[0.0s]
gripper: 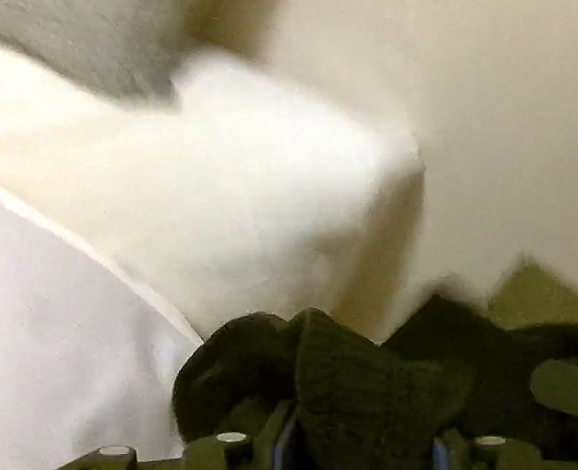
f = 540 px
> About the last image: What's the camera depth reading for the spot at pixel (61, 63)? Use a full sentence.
The spot at pixel (61, 63) is at a depth of 17 in.
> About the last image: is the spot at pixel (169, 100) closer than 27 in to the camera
Yes.
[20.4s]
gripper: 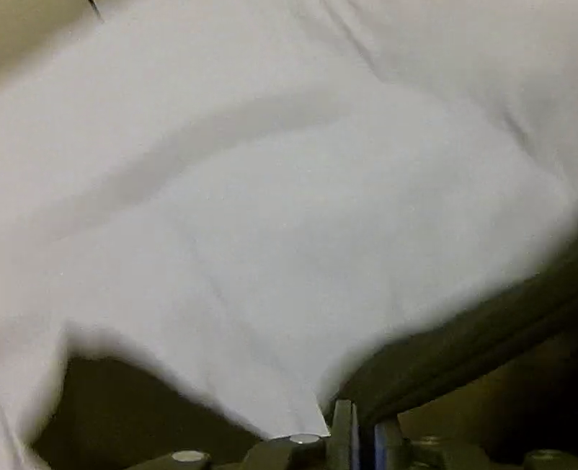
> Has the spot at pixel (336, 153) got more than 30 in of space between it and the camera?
No.
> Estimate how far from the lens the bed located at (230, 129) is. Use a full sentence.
Looking through the camera, the bed located at (230, 129) is about 24 in away.
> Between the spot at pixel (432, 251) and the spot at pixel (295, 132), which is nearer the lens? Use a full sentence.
Looking at the spot at pixel (295, 132) and the spot at pixel (432, 251), the camera sits closer to the spot at pixel (432, 251).
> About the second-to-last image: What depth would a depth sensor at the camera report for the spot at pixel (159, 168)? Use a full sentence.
From the lens, the spot at pixel (159, 168) is about 17 in away.
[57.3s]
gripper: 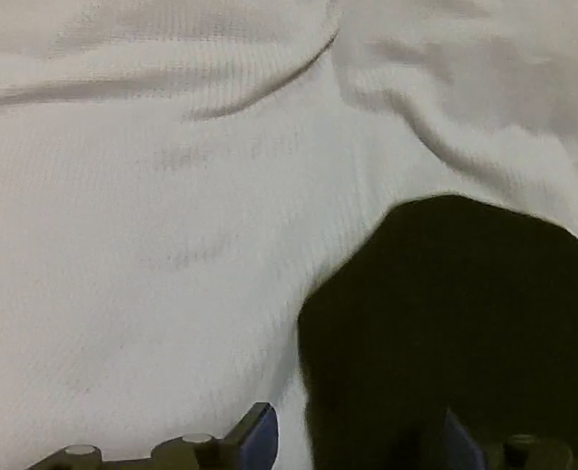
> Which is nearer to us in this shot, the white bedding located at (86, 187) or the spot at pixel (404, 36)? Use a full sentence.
Between the white bedding located at (86, 187) and the spot at pixel (404, 36), the one more in the foreground is the white bedding located at (86, 187).
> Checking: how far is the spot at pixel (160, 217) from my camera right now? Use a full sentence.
The distance between the camera and the spot at pixel (160, 217) comes out to 8 in.
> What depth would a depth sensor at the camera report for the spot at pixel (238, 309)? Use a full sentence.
From where the picture was taken, the spot at pixel (238, 309) is about 8 in away.
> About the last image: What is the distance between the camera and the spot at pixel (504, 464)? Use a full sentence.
In camera coordinates, the spot at pixel (504, 464) has a depth of 4 in.
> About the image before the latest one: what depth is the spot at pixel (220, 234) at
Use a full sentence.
The spot at pixel (220, 234) appears at a camera distance of 20 in.
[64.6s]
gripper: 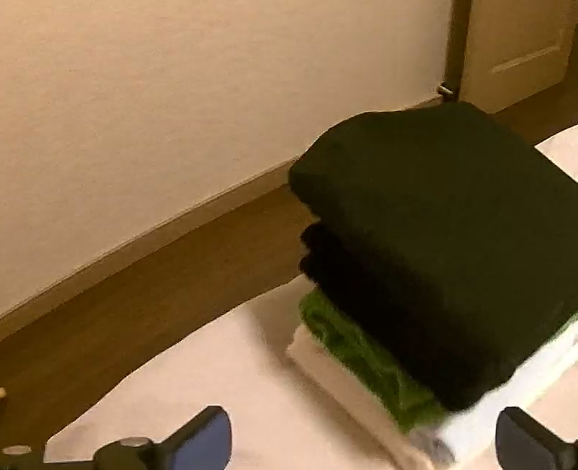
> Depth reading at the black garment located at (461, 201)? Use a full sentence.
In camera coordinates, the black garment located at (461, 201) has a depth of 15 in.
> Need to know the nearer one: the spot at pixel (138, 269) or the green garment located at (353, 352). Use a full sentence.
Of the green garment located at (353, 352) and the spot at pixel (138, 269), the one nearer the lens is the green garment located at (353, 352).
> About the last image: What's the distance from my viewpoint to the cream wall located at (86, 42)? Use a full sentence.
The cream wall located at (86, 42) lies at roughly 42 in from the camera.
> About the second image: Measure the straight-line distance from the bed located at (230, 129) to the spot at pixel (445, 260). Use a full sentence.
The straight-line distance between the bed located at (230, 129) and the spot at pixel (445, 260) is 12 in.
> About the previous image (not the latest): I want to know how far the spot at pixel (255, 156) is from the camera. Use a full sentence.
The spot at pixel (255, 156) is at a depth of 8 in.
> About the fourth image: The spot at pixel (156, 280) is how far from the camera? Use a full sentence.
The z-distance from the camera to the spot at pixel (156, 280) is 57 in.
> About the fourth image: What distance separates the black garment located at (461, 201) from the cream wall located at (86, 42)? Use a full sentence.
The straight-line distance between the black garment located at (461, 201) and the cream wall located at (86, 42) is 38 in.
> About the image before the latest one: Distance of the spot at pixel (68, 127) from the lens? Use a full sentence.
Seen from the camera, the spot at pixel (68, 127) lies at a depth of 7 in.
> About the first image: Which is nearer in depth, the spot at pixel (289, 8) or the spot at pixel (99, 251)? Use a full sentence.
For the spot at pixel (289, 8) versus the spot at pixel (99, 251), closer to the camera is the spot at pixel (99, 251).
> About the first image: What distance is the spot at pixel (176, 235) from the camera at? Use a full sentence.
By my estimate, the spot at pixel (176, 235) is 17 in from the camera.
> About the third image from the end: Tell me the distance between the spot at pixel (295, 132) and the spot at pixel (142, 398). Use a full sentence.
As the crow flies, the spot at pixel (295, 132) to the spot at pixel (142, 398) is 12 in.
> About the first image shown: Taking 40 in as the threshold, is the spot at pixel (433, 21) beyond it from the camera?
No.
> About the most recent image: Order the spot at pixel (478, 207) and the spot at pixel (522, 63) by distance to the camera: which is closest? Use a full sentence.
Between the spot at pixel (478, 207) and the spot at pixel (522, 63), the one that comes first in depth is the spot at pixel (478, 207).
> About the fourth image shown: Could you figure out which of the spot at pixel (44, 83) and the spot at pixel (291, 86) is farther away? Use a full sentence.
Of the two, the spot at pixel (44, 83) and the spot at pixel (291, 86), the farther is the spot at pixel (291, 86).
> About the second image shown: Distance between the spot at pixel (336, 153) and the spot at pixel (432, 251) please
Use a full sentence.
The distance of the spot at pixel (336, 153) from the spot at pixel (432, 251) is about 6 in.
